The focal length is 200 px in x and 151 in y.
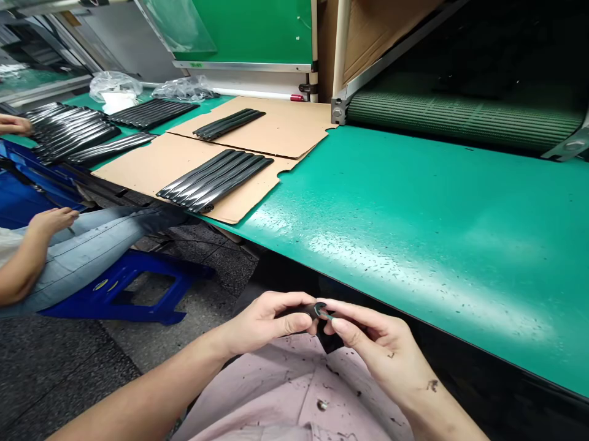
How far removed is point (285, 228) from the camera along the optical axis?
34.3 centimetres

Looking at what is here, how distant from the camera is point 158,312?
97.4 cm

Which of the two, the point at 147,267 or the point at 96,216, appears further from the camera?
the point at 147,267

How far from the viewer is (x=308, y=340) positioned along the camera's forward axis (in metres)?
0.375

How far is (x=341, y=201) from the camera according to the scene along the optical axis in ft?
1.213

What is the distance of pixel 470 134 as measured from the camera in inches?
16.13

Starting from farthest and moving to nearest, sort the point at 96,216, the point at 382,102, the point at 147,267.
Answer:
the point at 147,267 > the point at 96,216 > the point at 382,102

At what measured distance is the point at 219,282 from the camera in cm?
120.7

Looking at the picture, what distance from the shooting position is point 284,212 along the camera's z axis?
0.366 m

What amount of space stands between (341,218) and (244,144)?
1.257ft

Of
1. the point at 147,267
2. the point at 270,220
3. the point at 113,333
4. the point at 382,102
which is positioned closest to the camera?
the point at 270,220

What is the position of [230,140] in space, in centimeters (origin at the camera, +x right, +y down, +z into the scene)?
(-17.7, -29.6, 54.1)

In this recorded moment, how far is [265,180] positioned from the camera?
1.363ft

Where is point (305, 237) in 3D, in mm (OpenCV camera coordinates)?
(19, 37, 328)

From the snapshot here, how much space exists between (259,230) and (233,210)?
2.99 inches

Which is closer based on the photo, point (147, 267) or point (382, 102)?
point (382, 102)

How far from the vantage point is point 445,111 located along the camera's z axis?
15.90 inches

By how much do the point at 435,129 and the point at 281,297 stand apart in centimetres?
55.9

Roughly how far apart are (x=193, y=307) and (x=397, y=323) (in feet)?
4.329

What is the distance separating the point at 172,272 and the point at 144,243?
716 mm

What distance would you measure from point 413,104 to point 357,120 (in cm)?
13.1

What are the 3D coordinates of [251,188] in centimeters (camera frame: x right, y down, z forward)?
(-9.0, -8.9, 40.8)
